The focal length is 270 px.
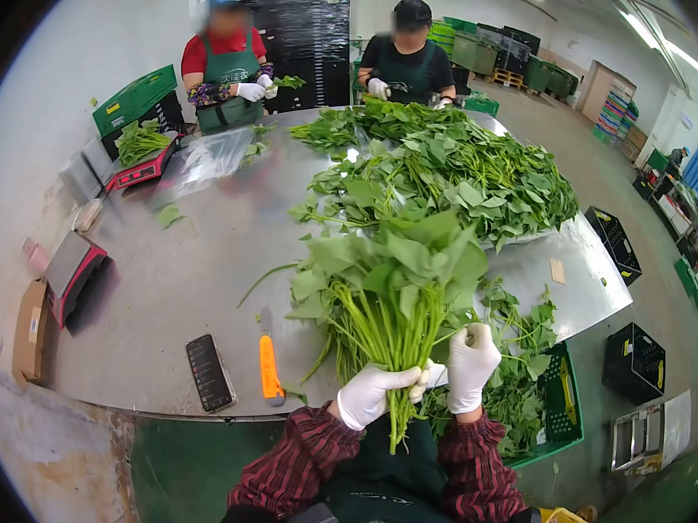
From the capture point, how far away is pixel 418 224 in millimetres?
247

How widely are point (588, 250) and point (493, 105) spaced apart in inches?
109.86

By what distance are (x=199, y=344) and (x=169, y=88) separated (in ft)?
6.67

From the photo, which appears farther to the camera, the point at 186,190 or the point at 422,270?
the point at 186,190

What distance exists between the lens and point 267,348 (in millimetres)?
496

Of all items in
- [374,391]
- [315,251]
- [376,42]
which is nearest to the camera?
[374,391]

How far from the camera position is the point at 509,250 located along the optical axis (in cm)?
68.0

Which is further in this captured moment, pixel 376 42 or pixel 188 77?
pixel 376 42

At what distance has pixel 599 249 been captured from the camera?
68.4 centimetres

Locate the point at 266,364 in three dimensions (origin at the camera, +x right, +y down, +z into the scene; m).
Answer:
(-0.164, 0.198, 0.480)

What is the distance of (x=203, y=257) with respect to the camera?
2.168ft

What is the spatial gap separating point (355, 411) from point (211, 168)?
0.99 meters

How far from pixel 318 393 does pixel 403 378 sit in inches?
9.21

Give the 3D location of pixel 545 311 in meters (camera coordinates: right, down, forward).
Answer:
(0.491, 0.121, 0.530)

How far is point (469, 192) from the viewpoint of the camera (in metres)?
0.53

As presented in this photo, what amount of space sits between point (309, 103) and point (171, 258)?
2331mm

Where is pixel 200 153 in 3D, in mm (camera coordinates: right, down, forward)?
(-677, -495, 1007)

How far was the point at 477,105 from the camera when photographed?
2.69 metres

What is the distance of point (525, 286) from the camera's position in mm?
598

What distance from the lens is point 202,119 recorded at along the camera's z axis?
1.10 m

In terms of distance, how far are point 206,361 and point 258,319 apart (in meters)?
0.15

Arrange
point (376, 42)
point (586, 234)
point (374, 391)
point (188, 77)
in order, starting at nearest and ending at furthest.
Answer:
point (374, 391) → point (586, 234) → point (188, 77) → point (376, 42)

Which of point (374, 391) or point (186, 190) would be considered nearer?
point (374, 391)
